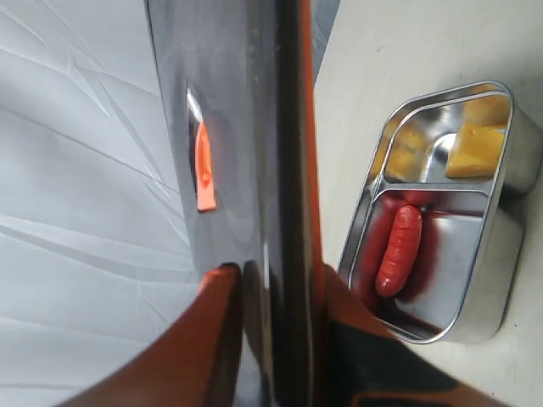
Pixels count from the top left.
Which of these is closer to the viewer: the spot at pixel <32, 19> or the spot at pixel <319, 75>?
The spot at pixel <32, 19>.
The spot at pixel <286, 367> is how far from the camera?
7.7 centimetres.
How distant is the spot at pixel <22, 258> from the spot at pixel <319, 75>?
58.9 centimetres.
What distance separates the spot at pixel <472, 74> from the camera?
45.3 centimetres.
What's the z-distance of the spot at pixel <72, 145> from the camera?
67.8 centimetres.
